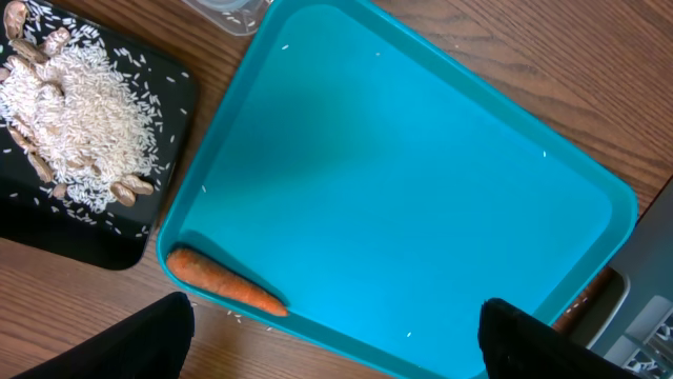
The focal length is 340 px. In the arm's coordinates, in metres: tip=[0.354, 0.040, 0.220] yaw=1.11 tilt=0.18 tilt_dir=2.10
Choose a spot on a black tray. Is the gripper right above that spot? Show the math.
Black tray: at (45, 230)
Spot straight below the gripper: (311, 153)
Error right in the picture ≈ -0.236 m
Error up in the picture ≈ -0.066 m
Picture right, in the arm's axes = (cos(yaw), sin(yaw)) = (cos(1.11), sin(1.11)) = (0.445, 0.896)
Picture up, in the arm's axes = (-sin(yaw), cos(yaw)) = (-0.896, 0.445)
Move = error right * picture right + error up * picture up = -0.236 * (0.445, 0.896) + (-0.066) * (-0.896, 0.445) = (-0.046, -0.241) m
Goal = tip + move = (0.354, 0.040) + (-0.046, -0.241) = (0.308, -0.201) m
Length of the move = sqrt((-0.046)^2 + (-0.241)^2) = 0.245 m
Lined up (within 0.02 m)? 0.245 >= 0.02, so no
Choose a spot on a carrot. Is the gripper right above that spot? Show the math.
Carrot: at (192, 267)
Spot straight below the gripper: (311, 153)
Error right in the picture ≈ -0.108 m
Error up in the picture ≈ -0.098 m
Picture right, in the arm's axes = (cos(yaw), sin(yaw)) = (cos(1.11), sin(1.11)) = (0.445, 0.896)
Picture up, in the arm's axes = (-sin(yaw), cos(yaw)) = (-0.896, 0.445)
Move = error right * picture right + error up * picture up = -0.108 * (0.445, 0.896) + (-0.098) * (-0.896, 0.445) = (0.040, -0.140) m
Goal = tip + move = (0.354, 0.040) + (0.040, -0.140) = (0.394, -0.100) m
Length of the move = sqrt(0.040^2 + (-0.140)^2) = 0.146 m
Lined up (within 0.02 m)? 0.146 >= 0.02, so no
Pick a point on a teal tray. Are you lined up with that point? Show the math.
Teal tray: at (401, 204)
Spot straight below the gripper: (311, 153)
Error right in the picture ≈ 0.086 m
Error up in the picture ≈ -0.050 m
Picture right, in the arm's axes = (cos(yaw), sin(yaw)) = (cos(1.11), sin(1.11)) = (0.445, 0.896)
Picture up, in the arm's axes = (-sin(yaw), cos(yaw)) = (-0.896, 0.445)
Move = error right * picture right + error up * picture up = 0.086 * (0.445, 0.896) + (-0.050) * (-0.896, 0.445) = (0.083, 0.055) m
Goal = tip + move = (0.354, 0.040) + (0.083, 0.055) = (0.437, 0.095) m
Length of the move = sqrt(0.083^2 + 0.055^2) = 0.100 m
Lined up (within 0.02 m)? 0.100 >= 0.02, so no
